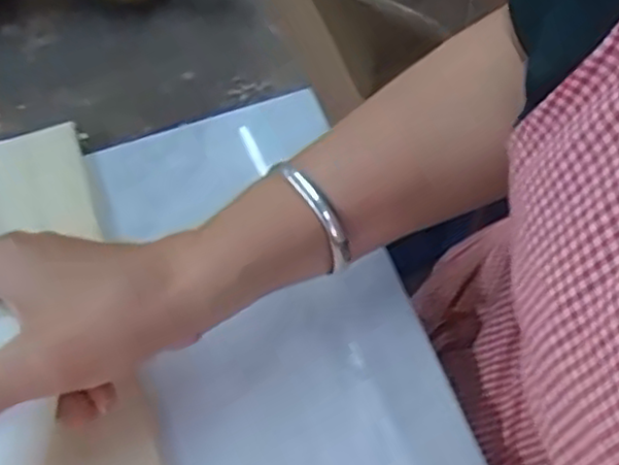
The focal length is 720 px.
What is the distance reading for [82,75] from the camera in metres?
0.514

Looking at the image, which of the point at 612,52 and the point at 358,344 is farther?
the point at 358,344

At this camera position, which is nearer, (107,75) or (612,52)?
(612,52)

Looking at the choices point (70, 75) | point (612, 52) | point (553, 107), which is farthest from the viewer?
point (70, 75)

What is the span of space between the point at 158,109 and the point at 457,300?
239 millimetres

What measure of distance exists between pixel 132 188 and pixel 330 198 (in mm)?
158

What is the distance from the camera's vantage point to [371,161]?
341 mm

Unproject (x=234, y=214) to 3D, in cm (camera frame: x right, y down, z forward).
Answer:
(-3.4, -0.9, 33.7)

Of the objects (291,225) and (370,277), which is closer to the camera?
(291,225)

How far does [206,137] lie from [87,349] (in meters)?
0.193

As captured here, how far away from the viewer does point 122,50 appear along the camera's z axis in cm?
52.4

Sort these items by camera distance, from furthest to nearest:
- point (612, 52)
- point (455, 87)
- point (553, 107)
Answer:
1. point (455, 87)
2. point (553, 107)
3. point (612, 52)

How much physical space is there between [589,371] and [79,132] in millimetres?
375

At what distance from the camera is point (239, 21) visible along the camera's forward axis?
0.520 meters

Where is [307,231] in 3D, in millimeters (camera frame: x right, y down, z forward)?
(-1, -1, 336)

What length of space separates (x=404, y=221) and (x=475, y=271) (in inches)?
6.06

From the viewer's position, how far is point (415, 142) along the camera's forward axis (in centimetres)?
34.0

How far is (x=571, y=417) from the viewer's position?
0.702 ft

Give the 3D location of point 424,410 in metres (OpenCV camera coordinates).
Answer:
(0.061, 0.092, 0.383)

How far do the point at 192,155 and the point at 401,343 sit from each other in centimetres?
17.4

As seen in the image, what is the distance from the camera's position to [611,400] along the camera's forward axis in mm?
194

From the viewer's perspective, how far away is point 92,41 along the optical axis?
52.6 centimetres

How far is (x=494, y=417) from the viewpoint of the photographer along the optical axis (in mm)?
404
